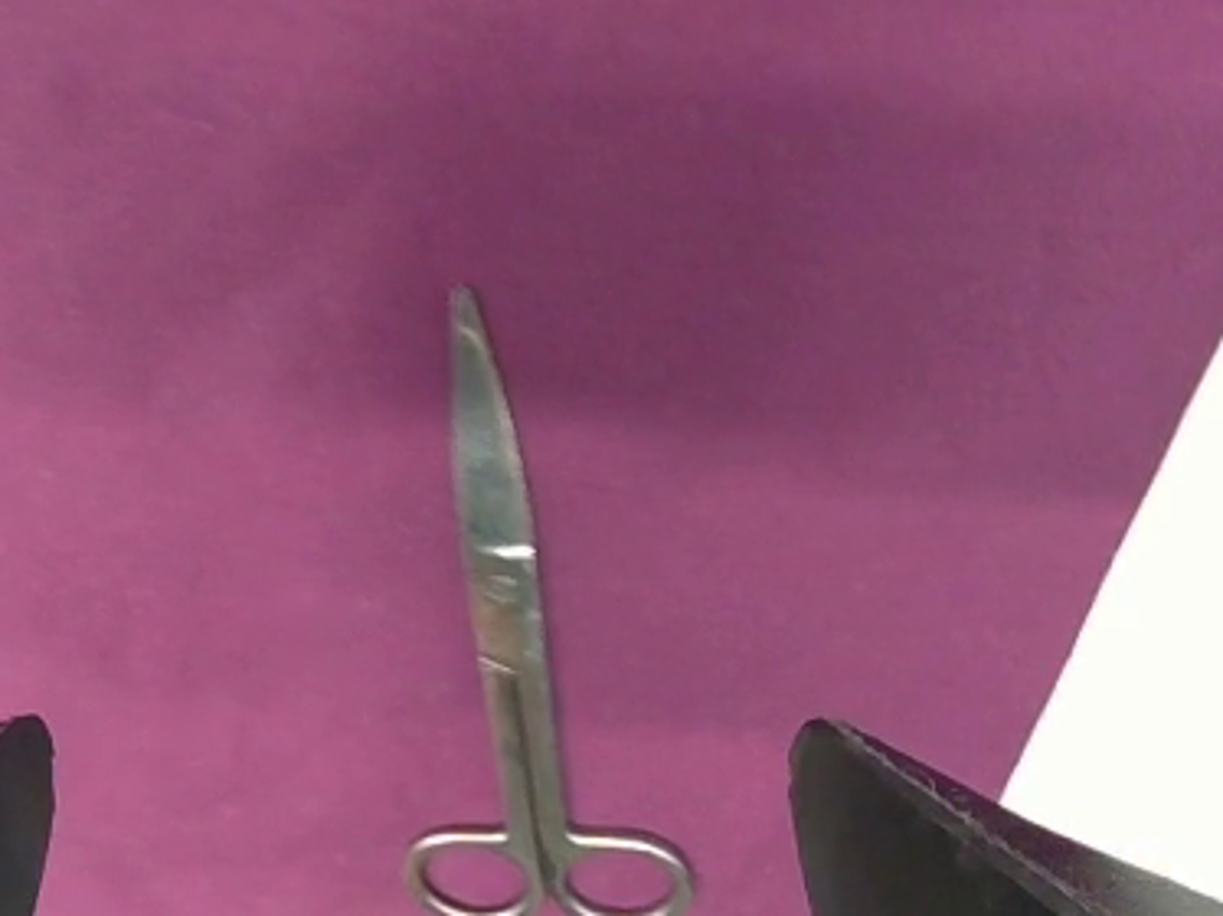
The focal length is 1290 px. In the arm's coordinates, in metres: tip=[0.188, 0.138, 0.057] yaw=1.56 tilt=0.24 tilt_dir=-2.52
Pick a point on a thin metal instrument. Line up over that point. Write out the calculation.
Thin metal instrument: pixel (541, 839)
Where the gripper would land: (471, 510)
Error right in the picture ~ 0.014 m
Error up in the picture ~ -0.073 m
Picture right, in the arm's axes = (cos(yaw), sin(yaw)) = (cos(1.56), sin(1.56)) = (0.011, 1.000)
Picture up, in the arm's axes = (-sin(yaw), cos(yaw)) = (-1.000, 0.011)
Move = error right * picture right + error up * picture up = 0.014 * (0.011, 1.000) + (-0.073) * (-1.000, 0.011) = (0.073, 0.013) m
Target = tip + move = (0.188, 0.138) + (0.073, 0.013) = (0.261, 0.151) m
Distance to move = sqrt(0.073**2 + 0.013**2) = 0.074 m
Lined up before moving (within 0.02 m)? 0.074 >= 0.02, so no
